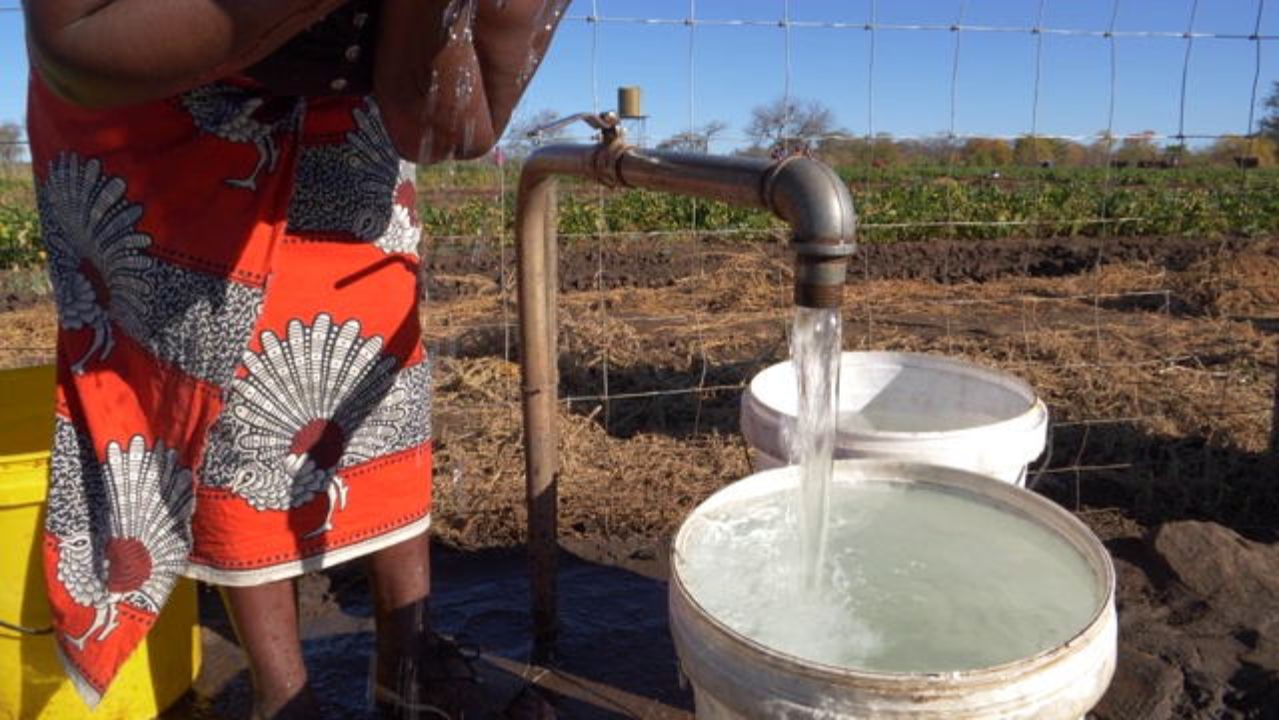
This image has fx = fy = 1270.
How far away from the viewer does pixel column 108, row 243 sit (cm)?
103
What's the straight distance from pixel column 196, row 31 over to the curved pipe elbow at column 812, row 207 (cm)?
41
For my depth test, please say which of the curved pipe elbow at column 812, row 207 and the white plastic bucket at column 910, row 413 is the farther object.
white plastic bucket
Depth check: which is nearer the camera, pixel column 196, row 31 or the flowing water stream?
pixel column 196, row 31
